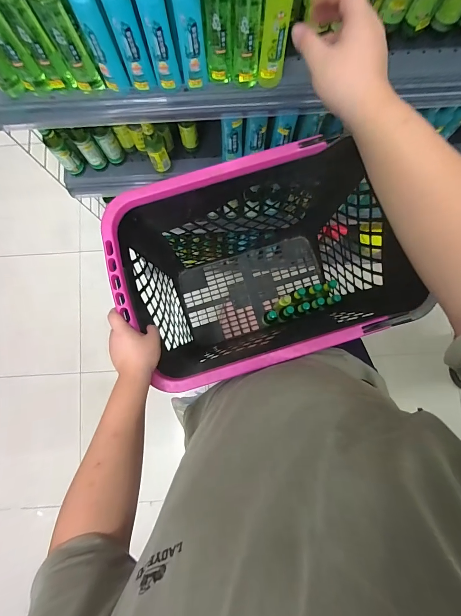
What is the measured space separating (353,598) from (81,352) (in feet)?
4.955

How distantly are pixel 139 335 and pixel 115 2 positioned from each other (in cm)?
43.4

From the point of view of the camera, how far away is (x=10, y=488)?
5.248ft

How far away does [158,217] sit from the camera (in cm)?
66.1

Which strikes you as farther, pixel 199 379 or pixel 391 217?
pixel 199 379

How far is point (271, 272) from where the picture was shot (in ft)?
3.240

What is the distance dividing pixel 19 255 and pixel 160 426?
57.99 inches

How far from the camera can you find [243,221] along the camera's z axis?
761mm

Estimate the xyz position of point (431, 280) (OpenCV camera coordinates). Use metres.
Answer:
(0.210, -0.029, 0.316)

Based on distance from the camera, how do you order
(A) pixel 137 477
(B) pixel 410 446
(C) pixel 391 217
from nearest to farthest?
(B) pixel 410 446 < (C) pixel 391 217 < (A) pixel 137 477

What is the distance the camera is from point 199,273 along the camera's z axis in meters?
0.989

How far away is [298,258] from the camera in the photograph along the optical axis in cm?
99.8

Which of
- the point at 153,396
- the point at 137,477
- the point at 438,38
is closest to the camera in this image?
the point at 137,477

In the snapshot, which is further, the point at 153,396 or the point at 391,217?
the point at 153,396

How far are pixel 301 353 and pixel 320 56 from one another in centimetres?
40.2

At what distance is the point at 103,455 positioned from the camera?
39.2cm

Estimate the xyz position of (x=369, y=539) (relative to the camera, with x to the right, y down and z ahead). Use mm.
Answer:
(82, 137, 179)

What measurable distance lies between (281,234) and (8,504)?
1922mm

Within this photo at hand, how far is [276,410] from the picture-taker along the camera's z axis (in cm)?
33.3

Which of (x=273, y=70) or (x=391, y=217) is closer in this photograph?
(x=391, y=217)

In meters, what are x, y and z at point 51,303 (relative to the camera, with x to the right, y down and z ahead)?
(-1.144, -0.032, 1.929)

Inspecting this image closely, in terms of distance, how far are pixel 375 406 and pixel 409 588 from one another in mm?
203

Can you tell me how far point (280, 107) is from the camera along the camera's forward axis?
0.557 meters
